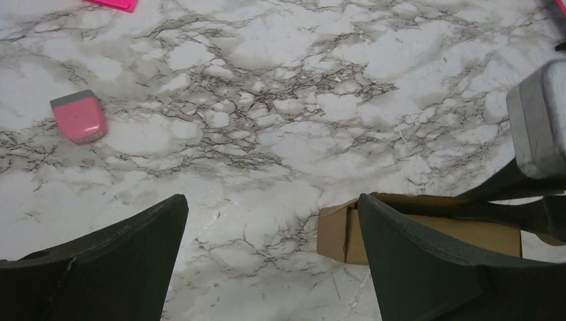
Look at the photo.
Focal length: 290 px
Shifting the gripper to the camera's left: is that moving closer to the pink eraser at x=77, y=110? -> yes
Imagine arms parked at each side of the frame. Which arm, right or left, would need to stretch less to reach the box at x=492, y=237? -> right
In the unaltered camera image, is the pink eraser to the left or right of the gripper? -> left
